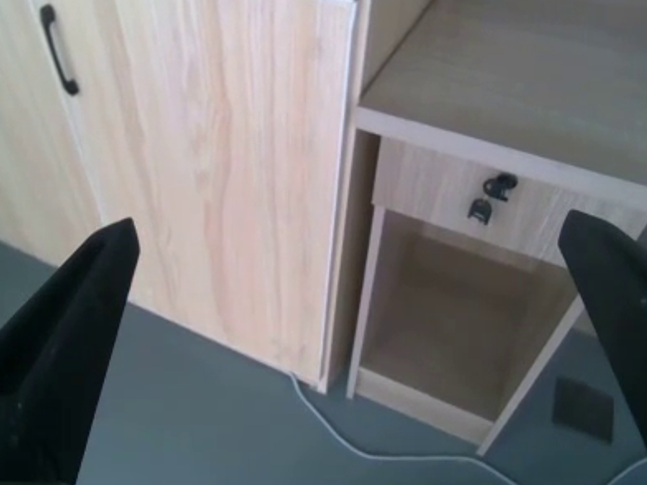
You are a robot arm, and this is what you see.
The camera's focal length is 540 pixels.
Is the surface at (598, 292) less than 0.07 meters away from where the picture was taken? no
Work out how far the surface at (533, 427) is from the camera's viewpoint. 109.0 centimeters
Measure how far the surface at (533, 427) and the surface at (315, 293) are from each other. 56.5 centimeters
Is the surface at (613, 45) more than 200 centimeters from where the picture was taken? no
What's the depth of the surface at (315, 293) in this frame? 85.9 centimeters
